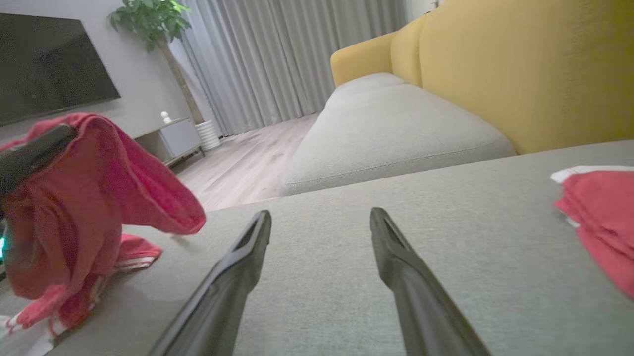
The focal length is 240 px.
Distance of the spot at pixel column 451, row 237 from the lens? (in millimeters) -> 228 millimeters, roughly.
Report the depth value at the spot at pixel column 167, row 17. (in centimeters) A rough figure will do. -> Close to 250 centimeters.
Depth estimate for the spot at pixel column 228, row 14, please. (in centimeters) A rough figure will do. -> It's roughly 311 centimeters from the lens.
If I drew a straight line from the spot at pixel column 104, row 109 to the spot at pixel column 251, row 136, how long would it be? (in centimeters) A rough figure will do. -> approx 156 centimeters
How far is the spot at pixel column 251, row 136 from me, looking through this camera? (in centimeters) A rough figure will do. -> Estimated at 333 centimeters.
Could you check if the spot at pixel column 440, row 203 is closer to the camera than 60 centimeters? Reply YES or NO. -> YES
